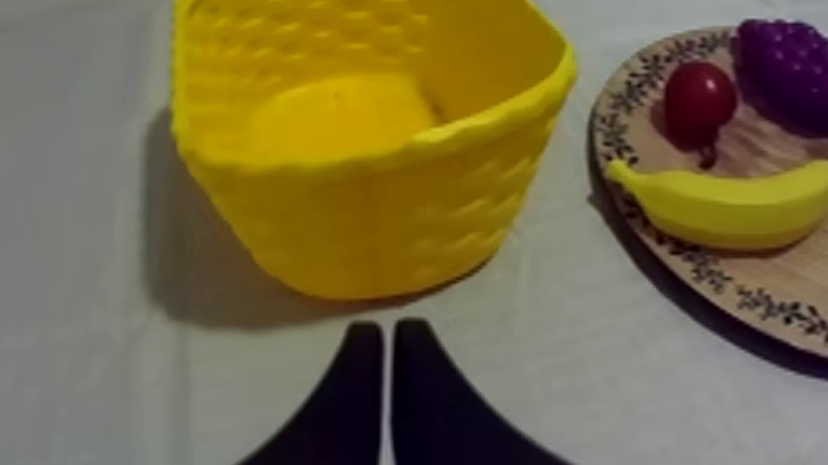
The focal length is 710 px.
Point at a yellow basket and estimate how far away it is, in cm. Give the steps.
Pixel: (360, 202)
Opposite edges: (171, 115), (558, 115)
Apparent span = 558 − 171 = 387 px
Physical span ≈ 17.6 cm
Distance = focal length × physical span ÷ apparent span = 710 × 17.6 ÷ 387 = 32.3 cm
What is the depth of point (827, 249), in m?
0.35
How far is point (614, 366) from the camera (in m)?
0.32
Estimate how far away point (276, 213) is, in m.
0.30
